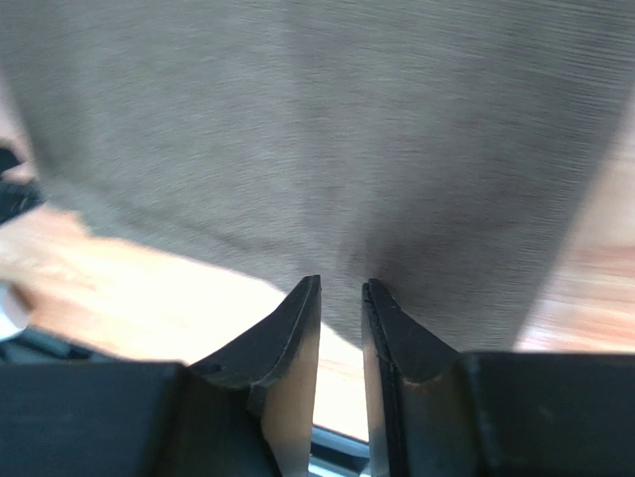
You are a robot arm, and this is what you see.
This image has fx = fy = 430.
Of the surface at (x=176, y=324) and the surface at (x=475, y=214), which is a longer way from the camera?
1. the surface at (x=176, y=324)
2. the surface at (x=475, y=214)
1
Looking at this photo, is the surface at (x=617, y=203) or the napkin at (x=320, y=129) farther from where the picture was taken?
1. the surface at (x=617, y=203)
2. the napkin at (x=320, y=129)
2
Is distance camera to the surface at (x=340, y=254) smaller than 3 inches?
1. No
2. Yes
1
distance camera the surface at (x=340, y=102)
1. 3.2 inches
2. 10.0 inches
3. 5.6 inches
3
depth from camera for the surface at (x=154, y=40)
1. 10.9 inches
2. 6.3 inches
2
